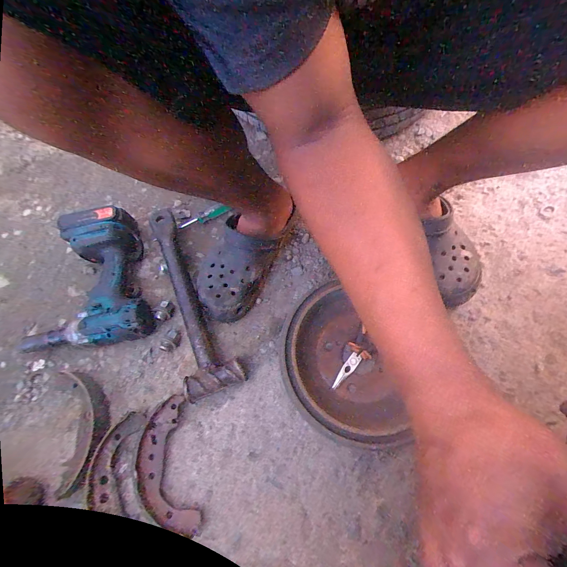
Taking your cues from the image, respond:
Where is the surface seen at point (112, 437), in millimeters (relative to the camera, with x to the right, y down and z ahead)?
(-245, 221, 417)

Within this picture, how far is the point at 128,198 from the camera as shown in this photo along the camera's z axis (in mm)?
613

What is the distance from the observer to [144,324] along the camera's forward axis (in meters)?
0.476

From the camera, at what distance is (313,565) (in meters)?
0.373

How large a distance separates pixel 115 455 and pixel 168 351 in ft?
0.516

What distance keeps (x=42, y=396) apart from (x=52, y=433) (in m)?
0.064

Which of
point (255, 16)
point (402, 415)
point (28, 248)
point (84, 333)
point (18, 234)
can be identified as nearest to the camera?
point (255, 16)

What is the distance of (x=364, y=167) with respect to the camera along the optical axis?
224 mm

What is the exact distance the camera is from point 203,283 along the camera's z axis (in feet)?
1.607

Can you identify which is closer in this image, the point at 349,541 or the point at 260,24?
the point at 260,24

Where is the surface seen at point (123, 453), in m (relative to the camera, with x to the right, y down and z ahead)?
(-0.232, 0.246, 0.421)

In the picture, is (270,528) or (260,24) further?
(270,528)

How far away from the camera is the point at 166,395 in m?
0.461

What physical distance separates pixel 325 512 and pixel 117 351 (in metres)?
0.408

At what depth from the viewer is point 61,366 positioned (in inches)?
19.14

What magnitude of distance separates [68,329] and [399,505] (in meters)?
0.558

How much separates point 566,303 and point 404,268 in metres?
0.487

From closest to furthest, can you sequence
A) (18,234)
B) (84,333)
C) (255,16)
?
(255,16) < (84,333) < (18,234)

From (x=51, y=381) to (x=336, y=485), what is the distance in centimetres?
47.8

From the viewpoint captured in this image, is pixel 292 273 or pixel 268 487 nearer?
pixel 268 487

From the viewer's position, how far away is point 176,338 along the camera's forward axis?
49.0 cm

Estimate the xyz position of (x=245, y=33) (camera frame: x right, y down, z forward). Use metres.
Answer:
(-0.024, -0.161, 0.187)

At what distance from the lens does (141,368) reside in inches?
19.06
